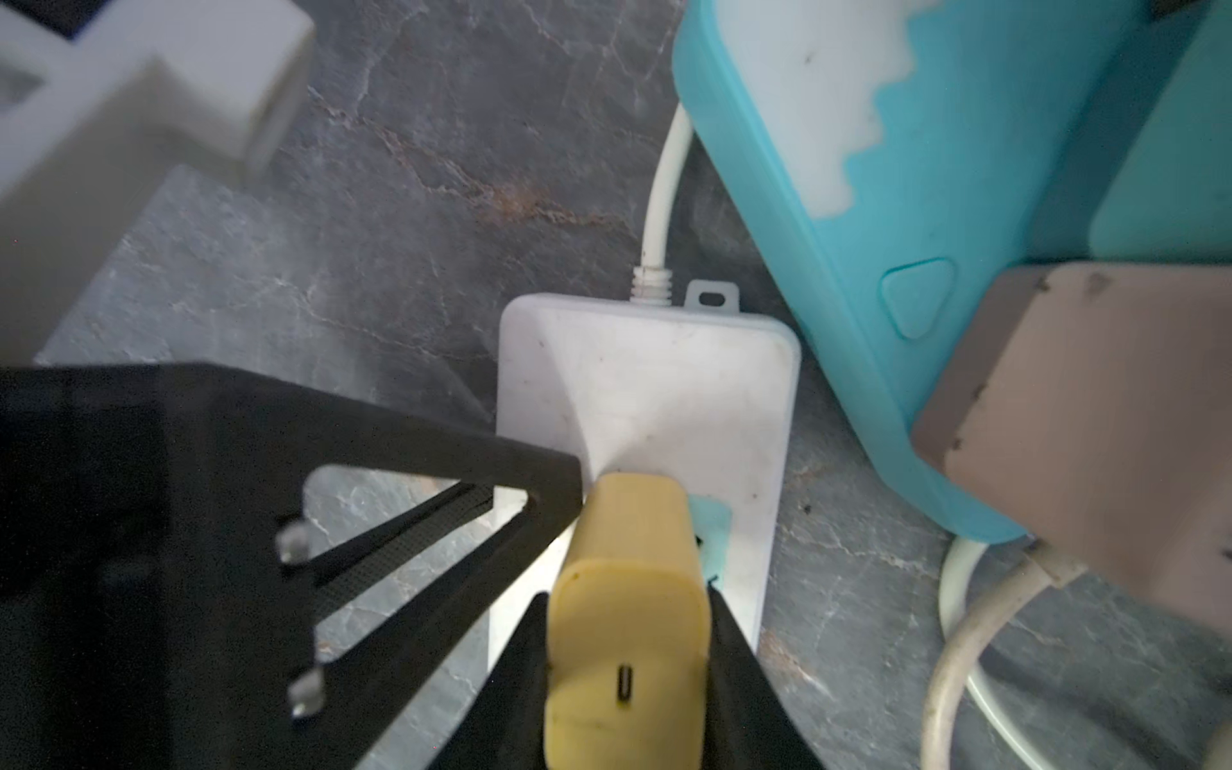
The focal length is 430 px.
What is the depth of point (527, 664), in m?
0.08
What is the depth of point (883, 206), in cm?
8.5
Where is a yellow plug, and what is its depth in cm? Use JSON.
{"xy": [626, 605], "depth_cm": 7.3}
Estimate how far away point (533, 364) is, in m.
0.12
